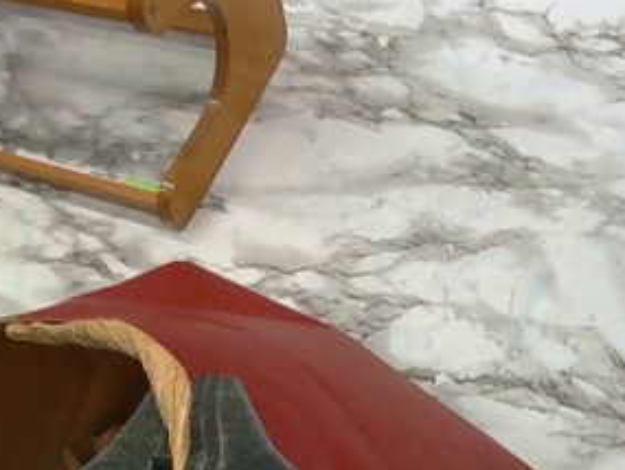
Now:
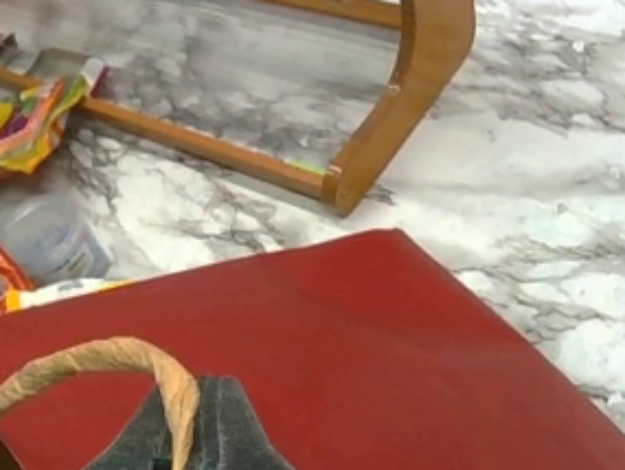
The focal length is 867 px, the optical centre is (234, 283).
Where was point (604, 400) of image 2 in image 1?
[432, 381]
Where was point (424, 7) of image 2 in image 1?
[235, 22]
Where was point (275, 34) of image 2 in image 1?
[96, 45]
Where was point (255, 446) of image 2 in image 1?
on the gripper
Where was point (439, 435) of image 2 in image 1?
hidden
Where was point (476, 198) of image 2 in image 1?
[303, 199]
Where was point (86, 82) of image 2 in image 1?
out of view
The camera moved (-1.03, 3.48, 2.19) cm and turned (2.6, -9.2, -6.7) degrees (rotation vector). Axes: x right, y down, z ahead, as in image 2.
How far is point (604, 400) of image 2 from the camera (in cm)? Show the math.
In image 1: (432, 381)
Lens distortion: small
Without the rotation = (432, 381) rotated by (-2.6, 9.2, 6.7) degrees = (571, 459)
Shift in y = 459 − 400 = 59 px
Pixels from centre = 459 − 283 = 176 px
Depth = (focal length × move down − pixels from centre × move ahead) / shift = (867 × 3.48 − 176 × 2.19) / 59 = (3017.16 − 385.44) / 59 = 2631.72 / 59 = 44.6 cm
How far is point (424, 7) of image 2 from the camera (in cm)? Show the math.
In image 1: (235, 22)
Lens distortion: small
Without the rotation = (235, 22) rotated by (-2.6, 9.2, 6.7) degrees = (403, 71)
Shift in y = 71 − 7 = 64 px
Pixels from centre = 71 − 283 = -212 px
Depth = (focal length × move down − pixels from centre × move ahead) / shift = (867 × 3.48 − (-212) × 2.19) / 64 = (3017.16 − (-464.28)) / 64 = 3481.44 / 64 = 54.4 cm
